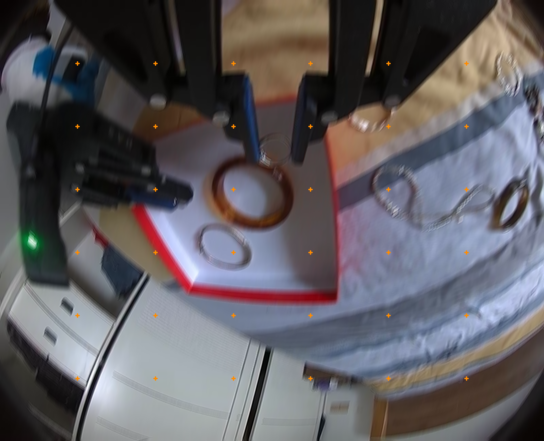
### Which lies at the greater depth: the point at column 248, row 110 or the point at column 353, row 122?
the point at column 353, row 122

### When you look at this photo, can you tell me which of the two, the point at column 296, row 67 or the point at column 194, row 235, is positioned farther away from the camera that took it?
the point at column 194, row 235

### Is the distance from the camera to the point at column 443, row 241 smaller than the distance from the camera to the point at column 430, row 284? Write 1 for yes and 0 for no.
1

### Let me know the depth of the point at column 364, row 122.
13.6 centimetres

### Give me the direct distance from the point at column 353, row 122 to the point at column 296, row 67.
5.9 centimetres

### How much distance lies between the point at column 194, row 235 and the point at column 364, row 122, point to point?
22.3 centimetres

